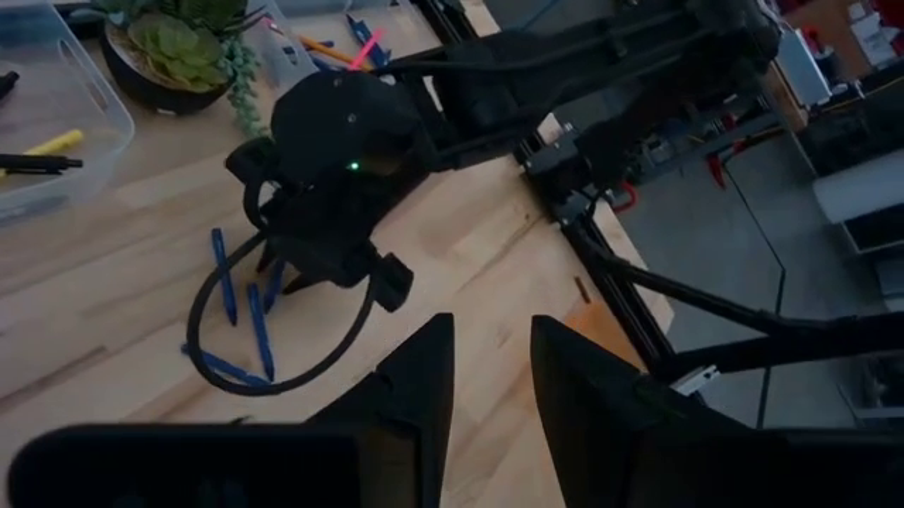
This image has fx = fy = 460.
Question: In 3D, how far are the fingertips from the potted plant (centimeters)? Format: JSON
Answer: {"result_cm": 38.4}

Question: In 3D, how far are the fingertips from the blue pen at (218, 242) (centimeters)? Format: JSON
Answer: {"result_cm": 37.1}

